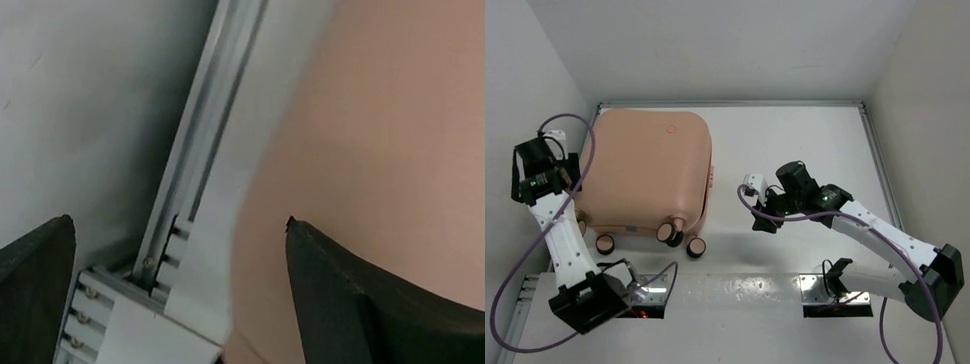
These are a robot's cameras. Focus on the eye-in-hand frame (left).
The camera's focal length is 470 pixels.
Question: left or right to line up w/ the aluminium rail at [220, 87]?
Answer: right

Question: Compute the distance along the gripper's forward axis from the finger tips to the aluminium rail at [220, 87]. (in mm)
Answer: 223

